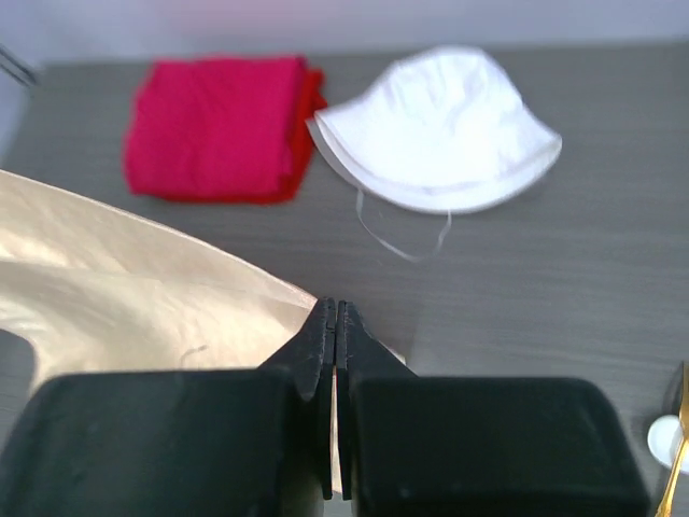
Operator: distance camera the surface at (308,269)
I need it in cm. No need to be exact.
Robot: Close to 53 centimeters.
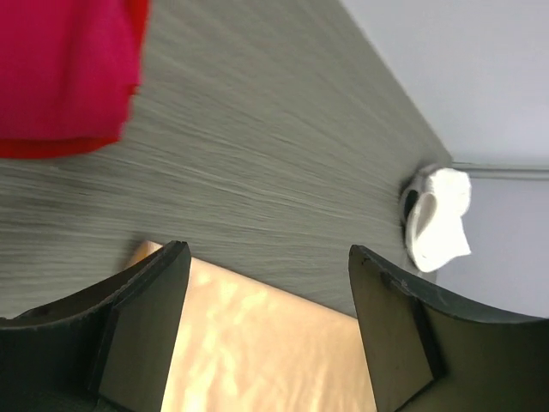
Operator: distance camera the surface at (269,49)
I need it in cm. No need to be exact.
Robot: Close to 26 centimeters.
